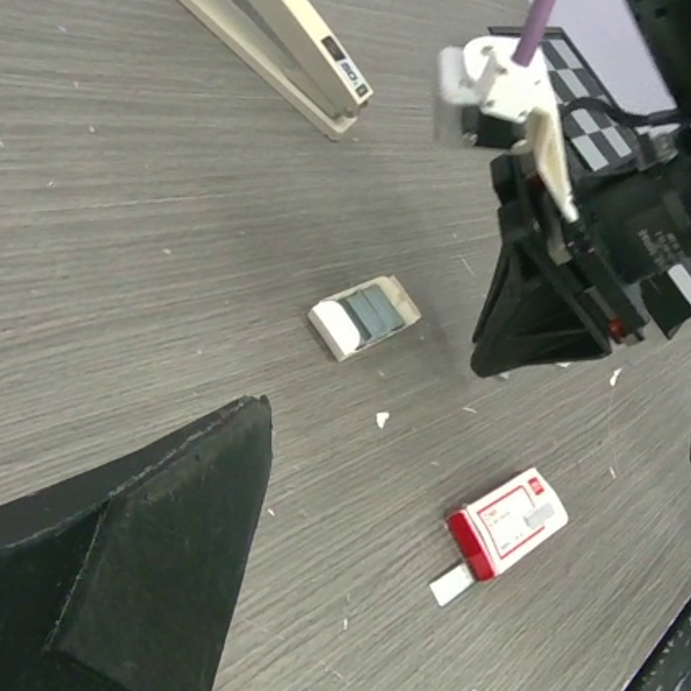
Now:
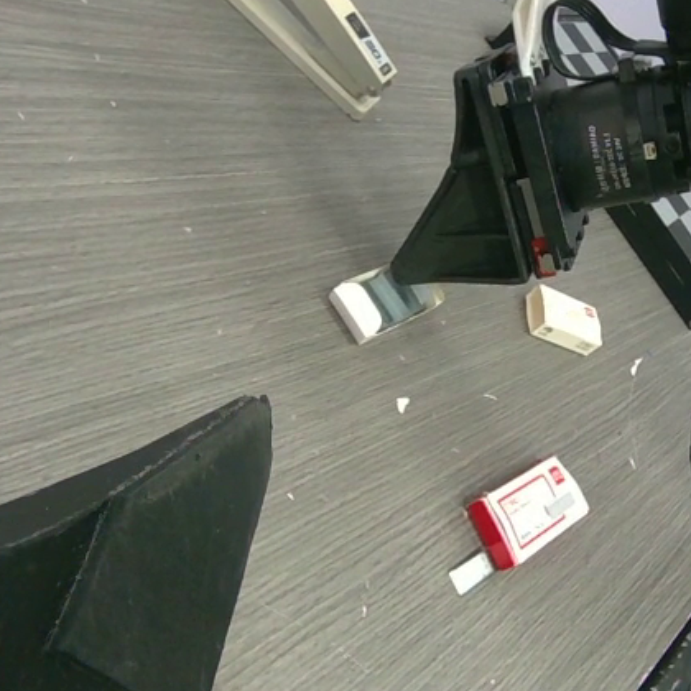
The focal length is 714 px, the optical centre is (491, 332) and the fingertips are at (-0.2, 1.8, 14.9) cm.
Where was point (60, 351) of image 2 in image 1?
[41, 373]
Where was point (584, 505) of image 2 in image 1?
[564, 515]
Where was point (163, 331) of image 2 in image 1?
[143, 352]
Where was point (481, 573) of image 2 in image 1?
[462, 584]
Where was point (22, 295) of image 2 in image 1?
[2, 319]
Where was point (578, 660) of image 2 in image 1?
[559, 669]
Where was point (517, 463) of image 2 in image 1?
[496, 475]
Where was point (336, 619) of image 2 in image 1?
[317, 632]
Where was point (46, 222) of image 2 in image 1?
[26, 248]
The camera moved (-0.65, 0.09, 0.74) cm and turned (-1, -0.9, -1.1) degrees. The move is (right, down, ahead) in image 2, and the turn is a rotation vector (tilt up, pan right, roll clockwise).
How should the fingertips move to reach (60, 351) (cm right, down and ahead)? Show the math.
Match in image 1: (41, 373)
Lens distortion: small
Corrected for the turn = (41, 373) rotated by (1, 0.9, 1.1) degrees = (56, 352)
Disparity in x = 56 - 60 = -4 px, too small to triangulate
Depth ≈ 26.1 cm
Right of the camera ≈ -16.0 cm
Down from the camera ≈ 0.7 cm
From the fingertips = (right, down, depth) - fingertips = (-16.0, 0.7, 26.1) - (-0.2, 1.8, 14.9) = (-15.8, -1.1, 11.2) cm
Is that point where the fingertips would close? no
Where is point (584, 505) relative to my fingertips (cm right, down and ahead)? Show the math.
Match in image 1: (564, 515)
Lens distortion: small, but there's too little parallax to triangulate reliably
Depth ≈ 39.5 cm
Right of the camera = (x - centre x) * depth / focal length = (584 - 491) * 39.5 / 714 = 5.1 cm
Down from the camera = (y - centre y) * depth / focal length = (505 - 332) * 39.5 / 714 = 9.6 cm
From the fingertips = (right, down, depth) - fingertips = (5.1, 9.6, 39.5) - (-0.2, 1.8, 14.9) = (5.3, 7.8, 24.6) cm
Is that point where the fingertips would close? no
